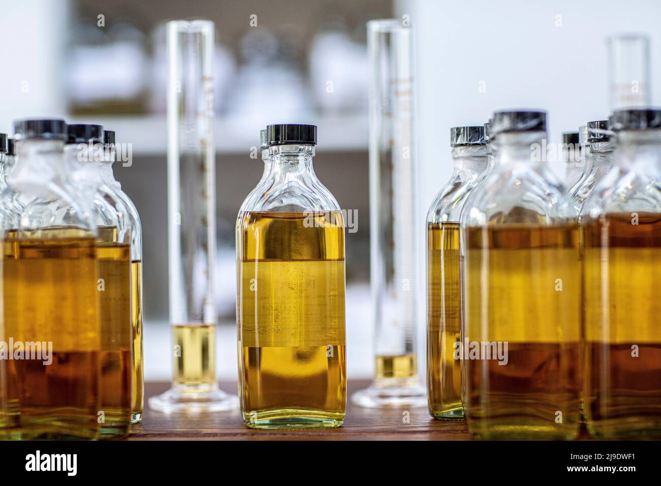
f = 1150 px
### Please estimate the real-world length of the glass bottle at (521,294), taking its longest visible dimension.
~165 mm

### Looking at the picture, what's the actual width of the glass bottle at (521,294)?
~58 mm

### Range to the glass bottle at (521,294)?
~580 mm

